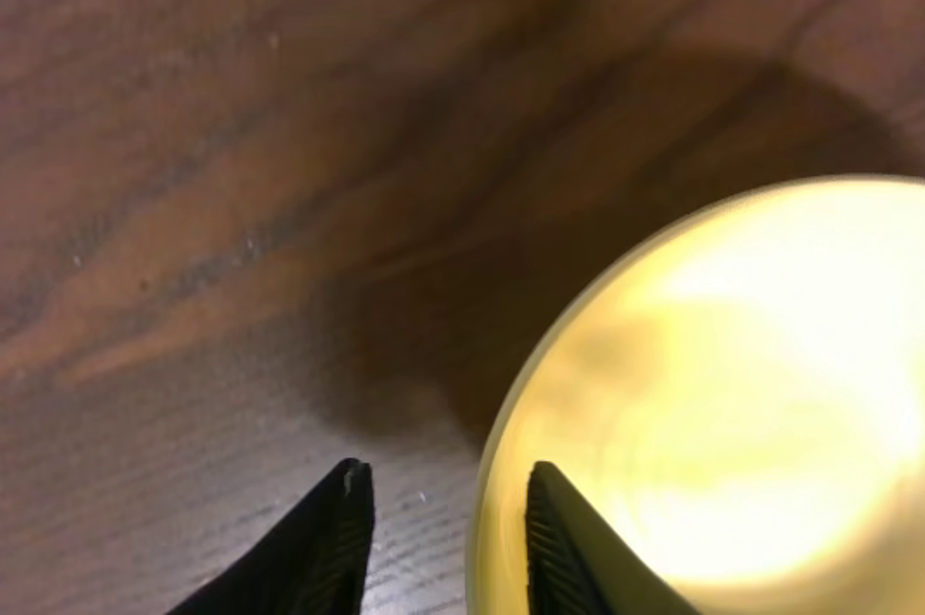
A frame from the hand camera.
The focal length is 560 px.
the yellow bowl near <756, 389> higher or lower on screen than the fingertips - higher
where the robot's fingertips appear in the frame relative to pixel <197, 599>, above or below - above
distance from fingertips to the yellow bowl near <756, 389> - 2.9 in
